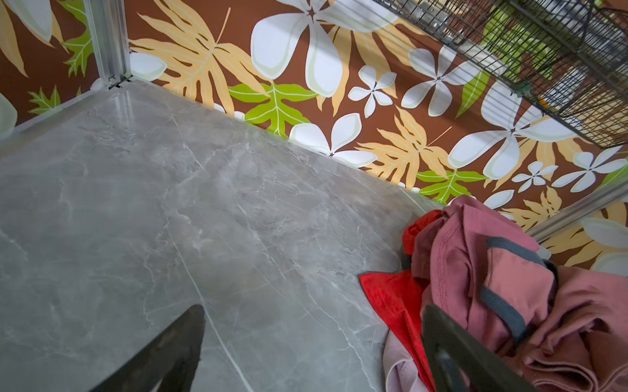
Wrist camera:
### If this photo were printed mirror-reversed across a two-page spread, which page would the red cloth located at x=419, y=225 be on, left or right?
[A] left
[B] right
A

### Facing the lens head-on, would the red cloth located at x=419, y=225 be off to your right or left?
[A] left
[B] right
A

